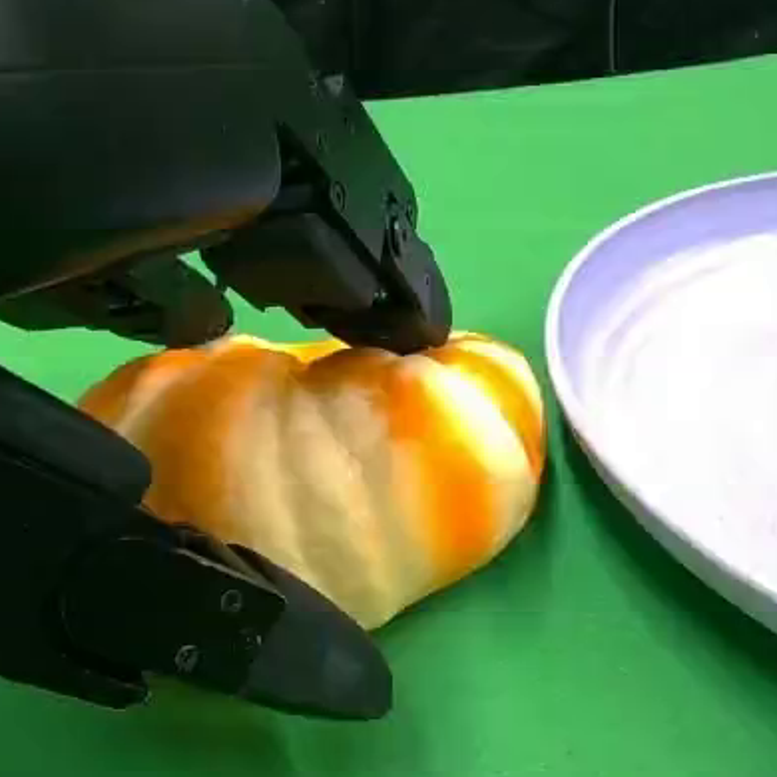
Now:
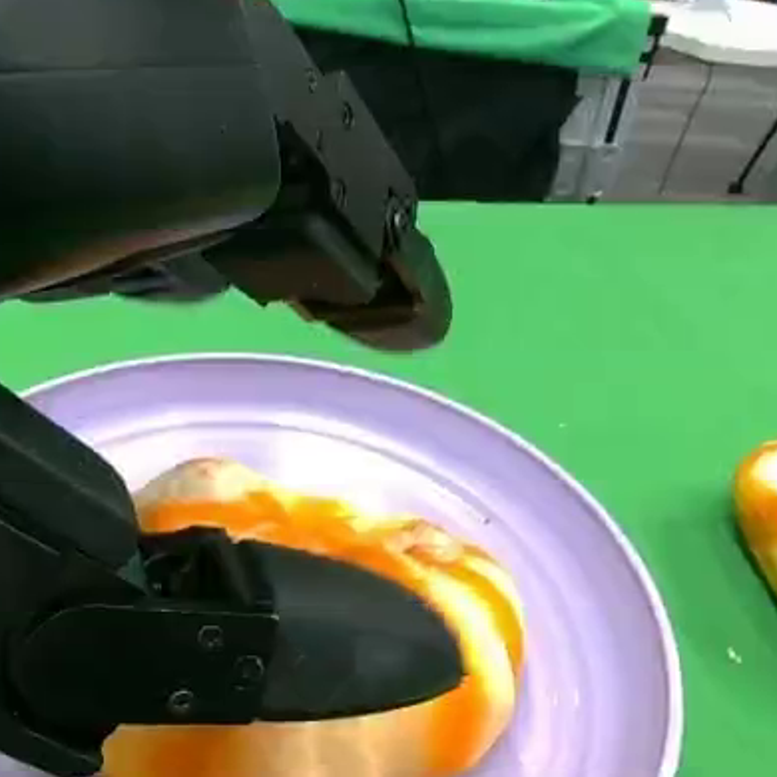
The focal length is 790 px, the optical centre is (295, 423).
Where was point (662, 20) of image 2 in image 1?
out of view
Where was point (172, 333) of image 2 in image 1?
[706, 178]
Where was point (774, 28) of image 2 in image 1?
out of view
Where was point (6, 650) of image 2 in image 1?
on the gripper
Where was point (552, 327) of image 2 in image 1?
out of view
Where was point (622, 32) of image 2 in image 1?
out of view
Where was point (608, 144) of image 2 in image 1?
out of view
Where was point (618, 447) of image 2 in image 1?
out of view
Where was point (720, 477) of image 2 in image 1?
out of view
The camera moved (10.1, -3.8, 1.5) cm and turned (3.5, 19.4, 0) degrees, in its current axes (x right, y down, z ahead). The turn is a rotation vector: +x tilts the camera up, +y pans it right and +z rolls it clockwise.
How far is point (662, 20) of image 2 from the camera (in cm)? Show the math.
In image 1: out of view, so can't triangulate
Estimated depth ≈ 81.8 cm
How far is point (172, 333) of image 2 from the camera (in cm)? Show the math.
In image 1: (706, 178)
Lens distortion: small
With the camera's turn undone = (706, 178) rotated by (-3.5, -19.4, 0) degrees = (404, 253)
Parallax in x = 404 − 172 = 232 px
Pixels from centre = 404 − 295 = 109 px
Depth = (focal length × move right − pixels from centre × move ahead) / parallax = (790 × 10.1 − 109 × 1.5) / 232 = (7979 − 163.5) / 232 = 7815.5 / 232 = 33.7 cm
